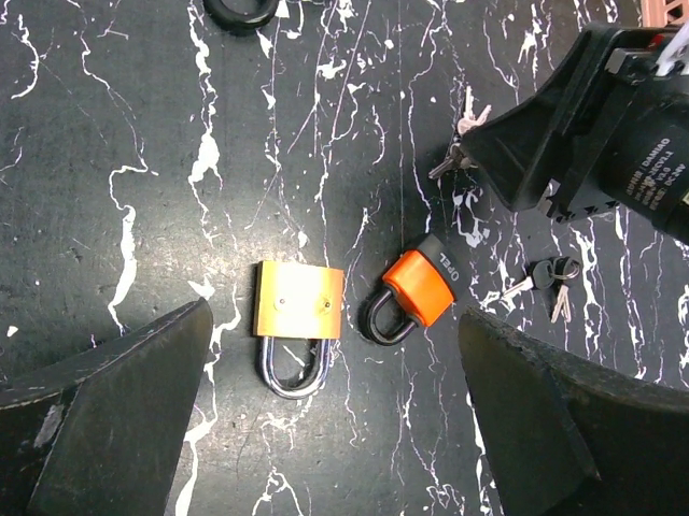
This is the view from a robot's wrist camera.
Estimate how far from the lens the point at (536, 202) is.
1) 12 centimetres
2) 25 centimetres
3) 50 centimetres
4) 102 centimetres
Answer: 2) 25 centimetres
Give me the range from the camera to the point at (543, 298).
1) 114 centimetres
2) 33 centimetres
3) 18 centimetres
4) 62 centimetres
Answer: 2) 33 centimetres
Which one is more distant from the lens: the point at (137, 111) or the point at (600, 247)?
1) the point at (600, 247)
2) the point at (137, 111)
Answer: 1) the point at (600, 247)
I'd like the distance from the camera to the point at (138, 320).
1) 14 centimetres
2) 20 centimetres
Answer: 2) 20 centimetres
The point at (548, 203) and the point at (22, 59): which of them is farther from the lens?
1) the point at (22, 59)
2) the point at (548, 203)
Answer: 2) the point at (548, 203)
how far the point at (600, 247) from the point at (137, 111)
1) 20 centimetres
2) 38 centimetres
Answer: 2) 38 centimetres
